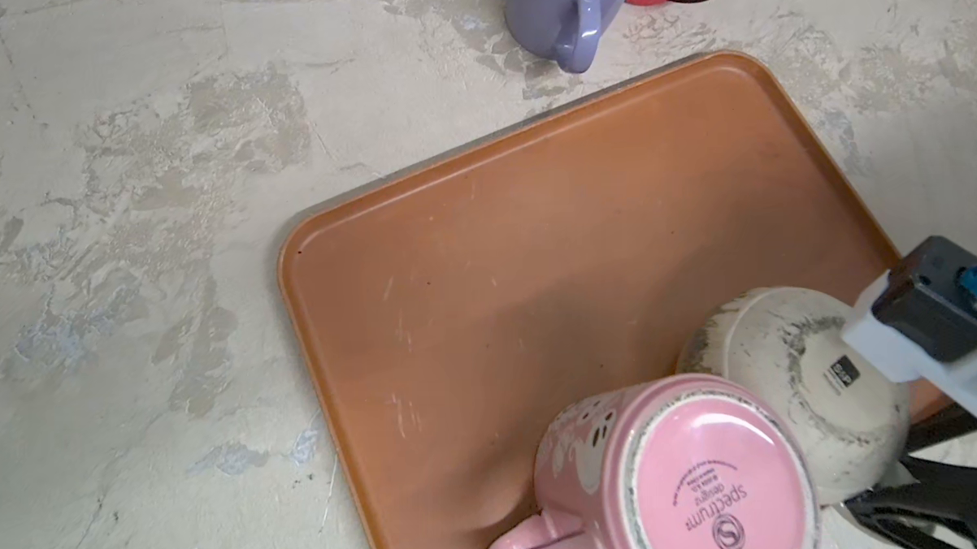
Q: Compared with the right side of the image, does the left side show less or more of the pink mug at (x=713, y=497)?
A: less
Q: To put the cream speckled mug at (x=788, y=371) dead centre, is aiming the camera a bit more to the left the correct fix?
A: no
Q: Would tapping the pink mug at (x=713, y=497) from the right move it closer to the middle of the image?
A: yes
Q: If a printer prints this photo starting from its top edge, which of the pink mug at (x=713, y=497) or the cream speckled mug at (x=788, y=371) gets printed first?
A: the cream speckled mug
